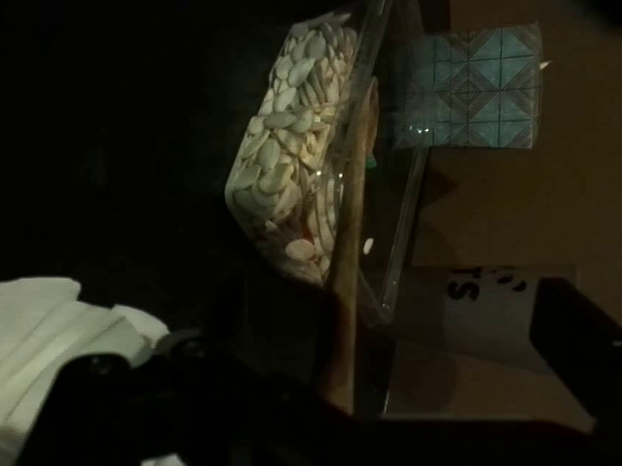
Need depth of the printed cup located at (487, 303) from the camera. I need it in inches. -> 16.4 in
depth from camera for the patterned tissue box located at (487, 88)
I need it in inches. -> 19.1 in
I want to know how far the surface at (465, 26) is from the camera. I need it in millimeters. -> 741 mm
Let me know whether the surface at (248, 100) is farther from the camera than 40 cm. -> no
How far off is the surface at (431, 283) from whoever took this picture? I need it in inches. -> 17.4 in
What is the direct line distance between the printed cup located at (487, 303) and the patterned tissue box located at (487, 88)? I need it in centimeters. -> 19.7 cm
